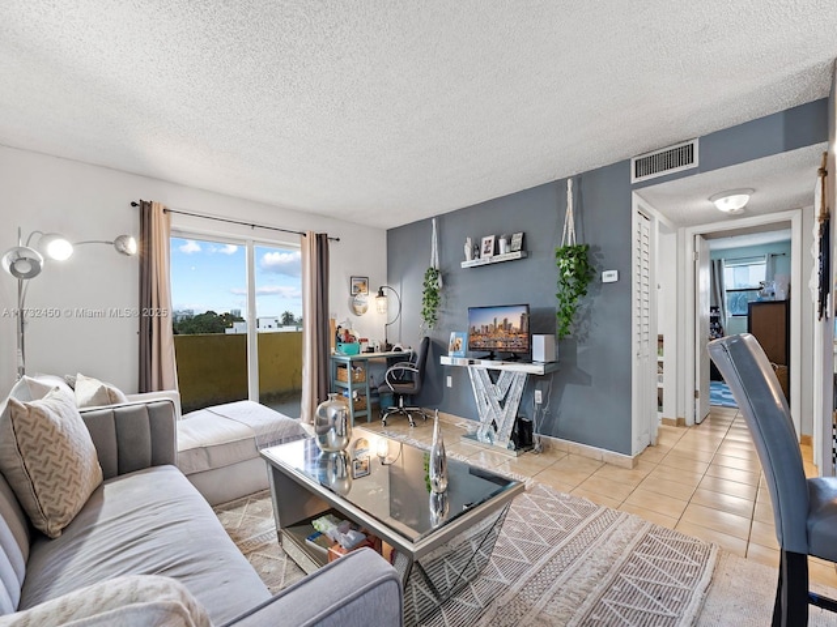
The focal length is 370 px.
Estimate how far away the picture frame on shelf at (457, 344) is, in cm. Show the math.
Opposite edges: (457, 331), (457, 357)
Physical size ≈ 28.7 cm
Size in the image = 357 - 331 = 26 px
Distance = focal length * physical size / size in the image = 370 * 28.7 / 26 = 408.4 cm
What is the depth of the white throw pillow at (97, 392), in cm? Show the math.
Opposite edges: (74, 396), (126, 396)
Physical size ≈ 28.9 cm
Size in the image = 126 - 74 = 52 px
Distance = focal length * physical size / size in the image = 370 * 28.9 / 52 = 205.6 cm
